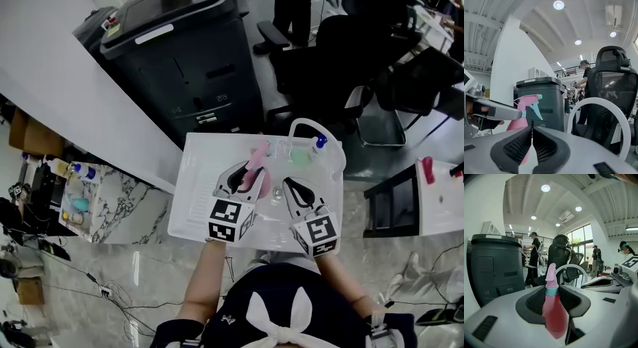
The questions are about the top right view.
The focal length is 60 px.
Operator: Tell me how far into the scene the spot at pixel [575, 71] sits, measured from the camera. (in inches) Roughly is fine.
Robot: 233 inches
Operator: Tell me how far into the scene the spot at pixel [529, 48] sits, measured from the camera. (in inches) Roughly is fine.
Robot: 88 inches
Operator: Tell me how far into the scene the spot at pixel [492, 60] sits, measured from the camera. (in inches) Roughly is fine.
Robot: 69 inches
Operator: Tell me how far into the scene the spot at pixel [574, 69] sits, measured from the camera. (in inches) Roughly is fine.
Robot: 241 inches
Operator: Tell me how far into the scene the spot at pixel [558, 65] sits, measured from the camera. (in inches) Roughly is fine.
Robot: 268 inches
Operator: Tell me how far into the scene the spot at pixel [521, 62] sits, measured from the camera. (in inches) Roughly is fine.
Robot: 70 inches
